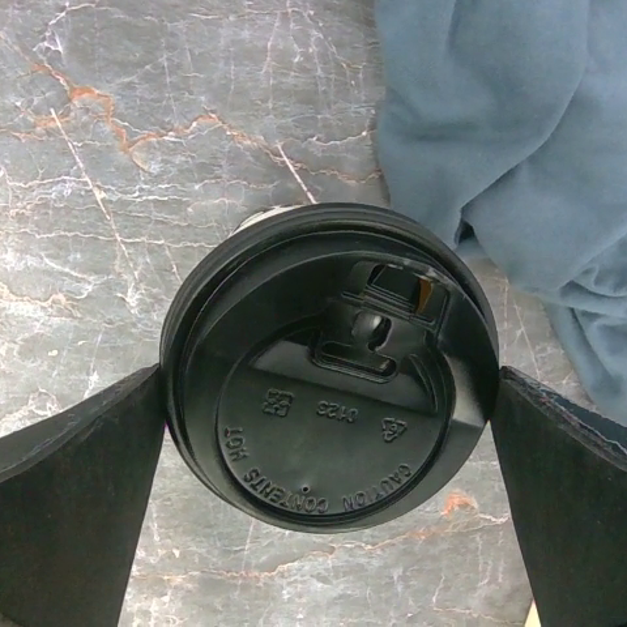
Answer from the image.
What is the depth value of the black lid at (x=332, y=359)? ~5.3 inches
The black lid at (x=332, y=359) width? ~3.2 inches
